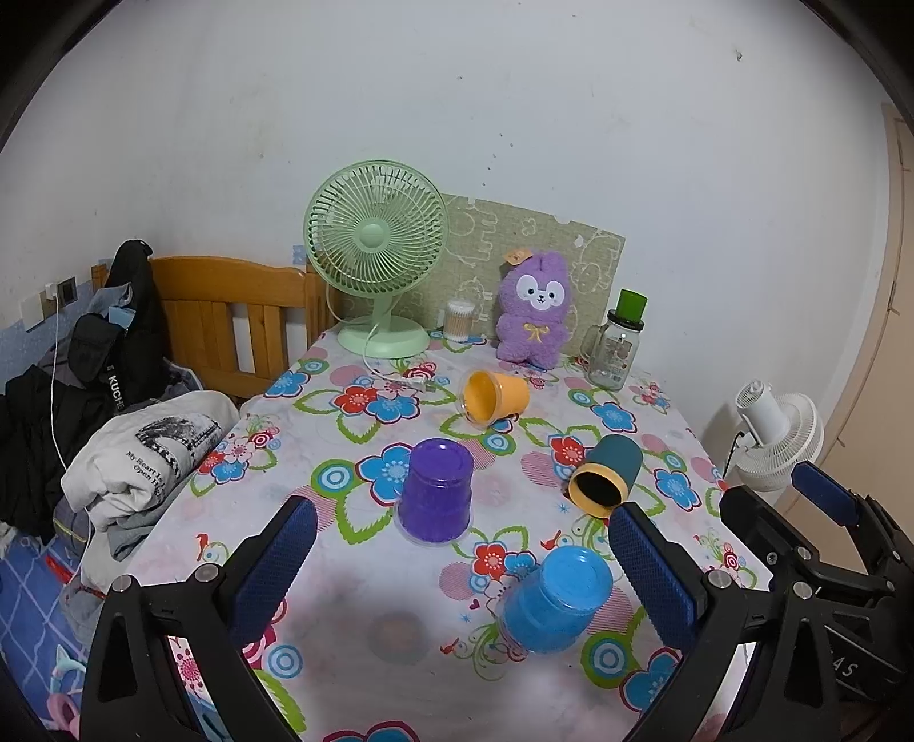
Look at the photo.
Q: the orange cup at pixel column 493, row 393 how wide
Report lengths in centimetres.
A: 9.2 centimeters
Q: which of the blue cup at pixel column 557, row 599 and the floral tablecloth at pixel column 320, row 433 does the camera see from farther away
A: the floral tablecloth
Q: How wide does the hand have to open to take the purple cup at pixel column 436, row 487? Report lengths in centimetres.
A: 5.8 centimeters
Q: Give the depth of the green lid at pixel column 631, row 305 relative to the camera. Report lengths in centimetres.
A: 56.0 centimeters
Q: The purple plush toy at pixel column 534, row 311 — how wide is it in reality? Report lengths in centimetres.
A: 12.9 centimeters
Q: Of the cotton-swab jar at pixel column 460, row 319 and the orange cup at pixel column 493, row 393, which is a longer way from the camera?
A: the cotton-swab jar
